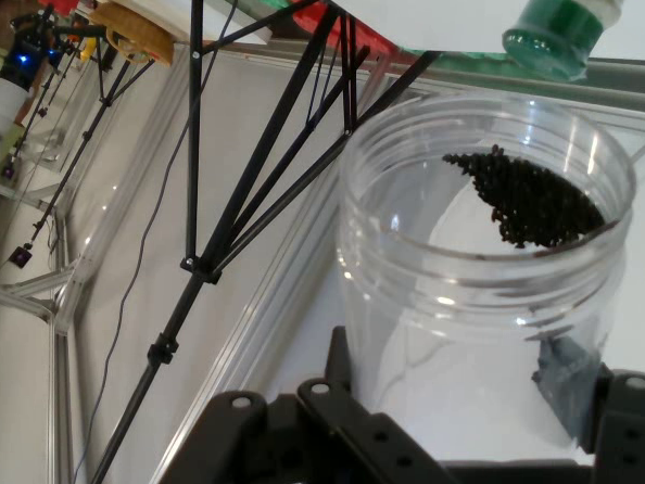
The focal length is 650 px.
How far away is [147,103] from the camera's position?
9.703ft

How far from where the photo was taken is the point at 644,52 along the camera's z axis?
0.48 m

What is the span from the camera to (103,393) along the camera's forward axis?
6.225ft

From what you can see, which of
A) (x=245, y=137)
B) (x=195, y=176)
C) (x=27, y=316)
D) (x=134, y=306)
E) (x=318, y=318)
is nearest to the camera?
(x=195, y=176)

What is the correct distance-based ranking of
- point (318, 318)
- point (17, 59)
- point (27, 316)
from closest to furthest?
point (318, 318) → point (17, 59) → point (27, 316)

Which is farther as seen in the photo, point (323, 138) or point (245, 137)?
point (245, 137)

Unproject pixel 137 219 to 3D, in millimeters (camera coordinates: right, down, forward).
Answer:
(-697, -84, 2487)

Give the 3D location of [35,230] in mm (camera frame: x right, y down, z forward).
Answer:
(-1503, -60, 3480)

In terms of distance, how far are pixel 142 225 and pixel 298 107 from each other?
40.10 inches

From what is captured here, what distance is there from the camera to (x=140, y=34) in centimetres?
197.9

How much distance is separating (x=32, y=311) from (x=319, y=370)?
183.9 centimetres

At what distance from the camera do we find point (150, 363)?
933 millimetres

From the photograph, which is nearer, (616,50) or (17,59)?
(616,50)

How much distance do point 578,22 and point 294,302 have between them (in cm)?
95.4

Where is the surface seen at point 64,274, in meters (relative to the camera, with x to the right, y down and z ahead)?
(-1.039, 0.129, 2.676)

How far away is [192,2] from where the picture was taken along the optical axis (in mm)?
917

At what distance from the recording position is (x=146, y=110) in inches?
114.52

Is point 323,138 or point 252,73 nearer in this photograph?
point 323,138

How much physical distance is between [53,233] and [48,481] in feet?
6.33

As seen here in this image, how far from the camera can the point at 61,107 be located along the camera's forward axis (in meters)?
3.97

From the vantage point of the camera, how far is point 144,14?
6.496ft

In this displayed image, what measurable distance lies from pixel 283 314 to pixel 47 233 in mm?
2608

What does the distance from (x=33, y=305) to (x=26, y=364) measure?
259 mm
